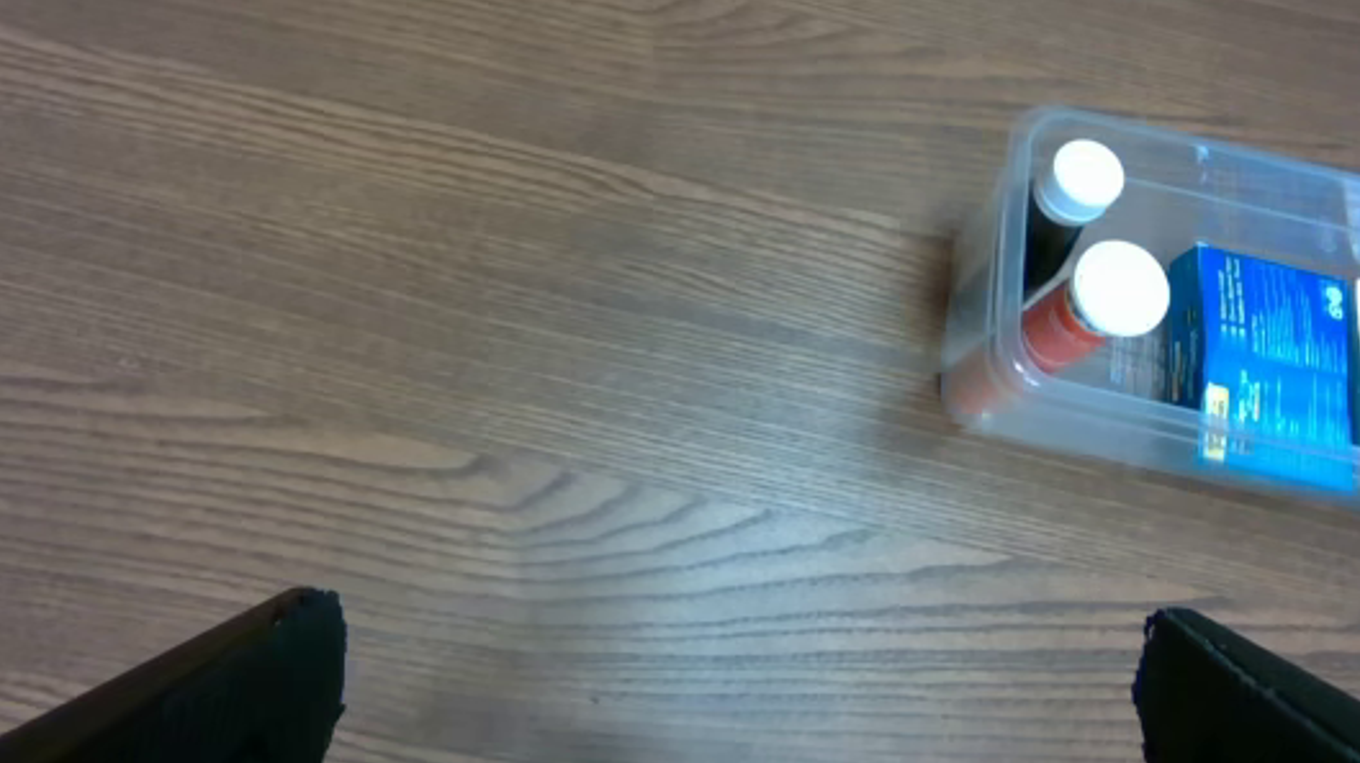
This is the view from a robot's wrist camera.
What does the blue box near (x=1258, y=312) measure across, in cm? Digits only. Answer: 8.5
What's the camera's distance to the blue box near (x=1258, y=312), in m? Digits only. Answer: 0.414
